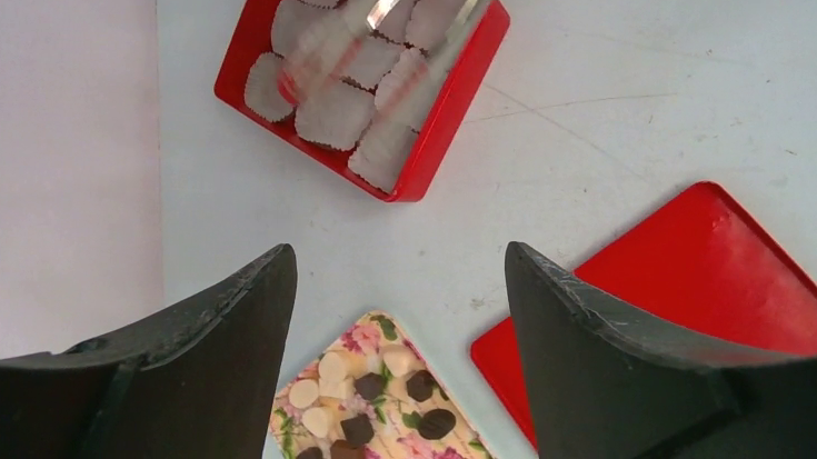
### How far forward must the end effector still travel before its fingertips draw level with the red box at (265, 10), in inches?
15.6 inches

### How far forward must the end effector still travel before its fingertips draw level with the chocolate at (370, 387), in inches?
2.8 inches

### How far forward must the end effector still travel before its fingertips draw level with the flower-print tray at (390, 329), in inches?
4.6 inches

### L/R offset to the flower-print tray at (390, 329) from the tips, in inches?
0.4 inches left

